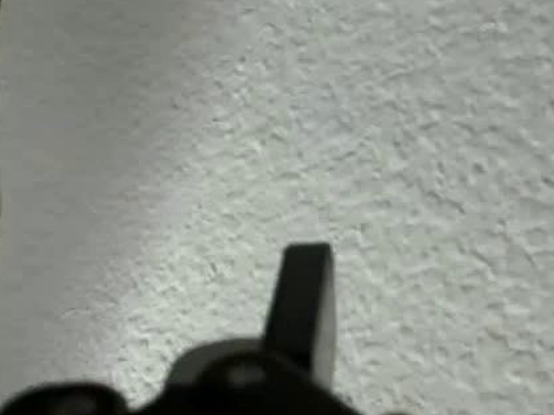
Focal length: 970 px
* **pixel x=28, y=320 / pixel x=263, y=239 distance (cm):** 14.3
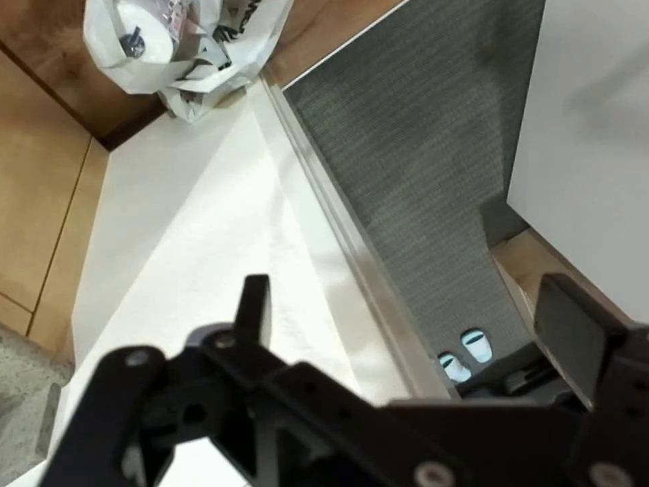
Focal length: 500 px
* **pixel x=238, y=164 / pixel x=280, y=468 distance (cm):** 73.5
